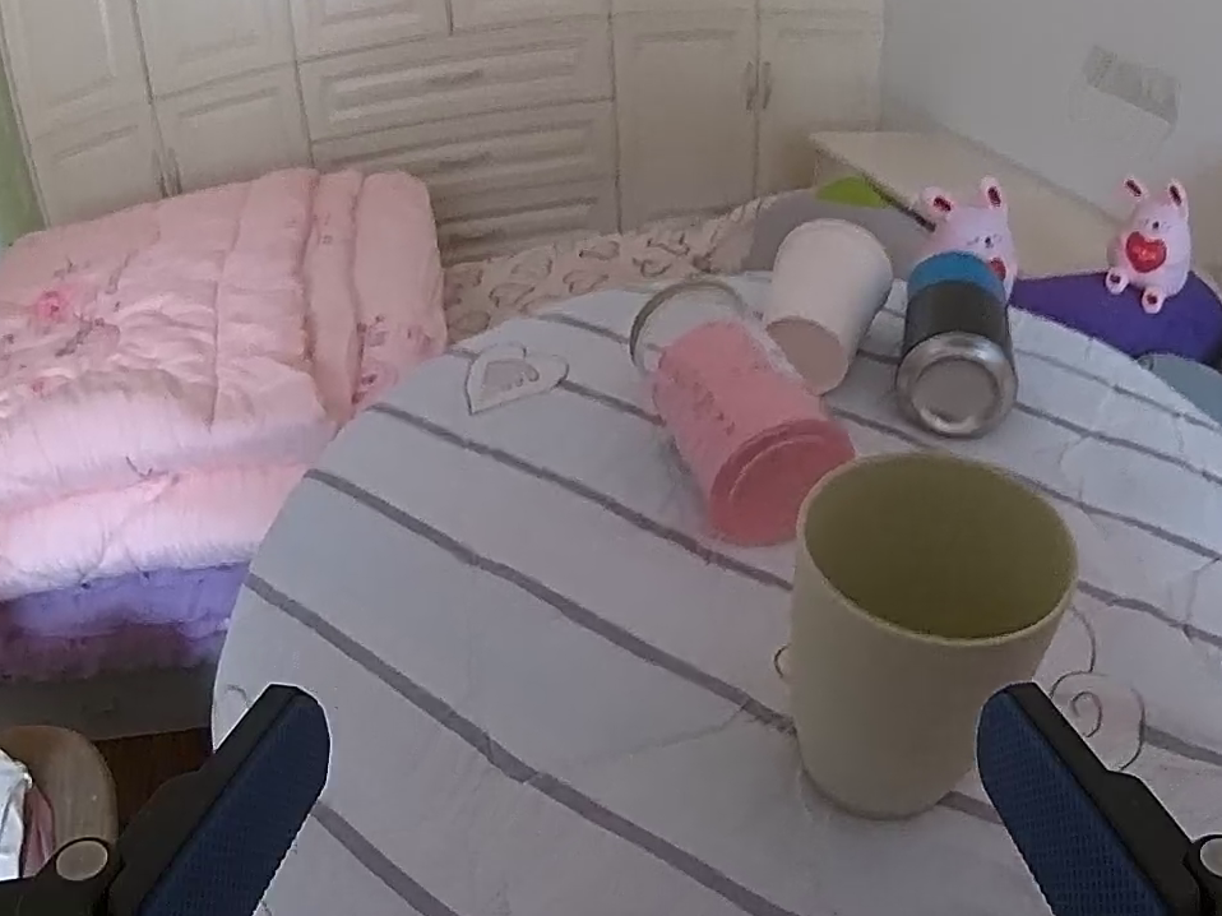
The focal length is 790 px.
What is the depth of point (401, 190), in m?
1.415
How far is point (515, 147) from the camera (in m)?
1.877
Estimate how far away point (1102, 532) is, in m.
0.330
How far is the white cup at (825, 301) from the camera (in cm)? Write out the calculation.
Physical size ≈ 6.2 cm
Edge pixels: (771, 273), (868, 325)
Apparent size = √((868 − 771)² + (325 − 273)²) = 110 px
Depth = focal length × physical size ÷ apparent size = 790 × 6.2 ÷ 110 = 44.5 cm
